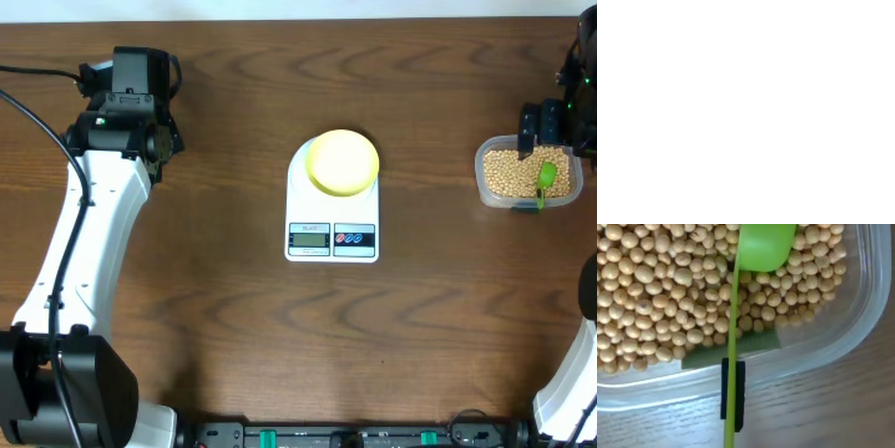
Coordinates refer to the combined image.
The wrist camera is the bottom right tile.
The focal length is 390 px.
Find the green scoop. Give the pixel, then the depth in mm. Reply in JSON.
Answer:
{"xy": [765, 235], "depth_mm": 160}

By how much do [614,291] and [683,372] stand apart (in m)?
0.05

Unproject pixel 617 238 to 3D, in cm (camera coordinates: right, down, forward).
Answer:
(-5.3, -4.0, 15.7)

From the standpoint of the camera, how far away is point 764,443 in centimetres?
29.9

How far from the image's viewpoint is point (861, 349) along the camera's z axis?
0.864ft

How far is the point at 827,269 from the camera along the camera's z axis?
176 millimetres

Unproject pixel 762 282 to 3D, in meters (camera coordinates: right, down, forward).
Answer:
(0.008, -0.025, 0.179)

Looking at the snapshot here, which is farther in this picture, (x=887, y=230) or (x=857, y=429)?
(x=857, y=429)

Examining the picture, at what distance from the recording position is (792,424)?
0.958ft

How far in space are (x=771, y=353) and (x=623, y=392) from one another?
7.0cm

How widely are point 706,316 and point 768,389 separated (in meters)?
0.11

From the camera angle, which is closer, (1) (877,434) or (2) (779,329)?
(2) (779,329)

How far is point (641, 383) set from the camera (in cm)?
18.2

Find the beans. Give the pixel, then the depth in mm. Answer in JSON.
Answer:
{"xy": [640, 267], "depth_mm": 162}

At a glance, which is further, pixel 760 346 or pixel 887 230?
pixel 760 346

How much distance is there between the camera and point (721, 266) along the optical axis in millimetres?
172

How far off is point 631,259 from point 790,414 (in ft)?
0.57

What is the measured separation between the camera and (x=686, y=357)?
0.18 m

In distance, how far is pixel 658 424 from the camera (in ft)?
0.92
